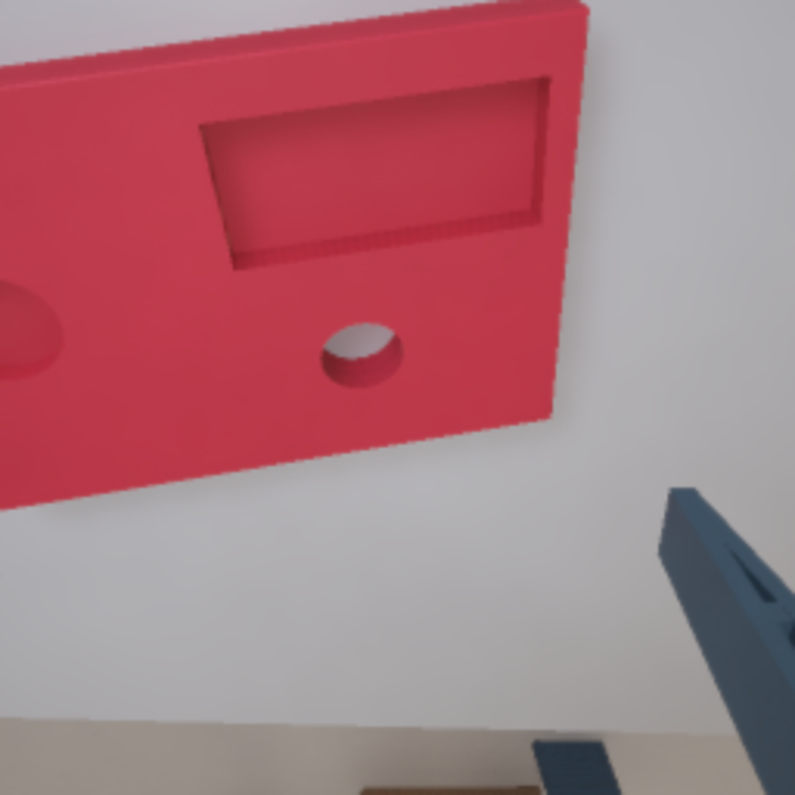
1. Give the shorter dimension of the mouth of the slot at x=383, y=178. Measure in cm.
about 3.4 cm
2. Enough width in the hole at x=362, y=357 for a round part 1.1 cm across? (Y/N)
Y
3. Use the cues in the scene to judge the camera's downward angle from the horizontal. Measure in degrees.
about 46 degrees
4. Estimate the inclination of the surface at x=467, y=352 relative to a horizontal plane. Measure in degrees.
about 0 degrees
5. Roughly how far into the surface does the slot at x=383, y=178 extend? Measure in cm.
about 0.7 cm
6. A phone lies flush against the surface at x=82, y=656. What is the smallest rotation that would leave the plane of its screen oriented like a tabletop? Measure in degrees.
about 0 degrees
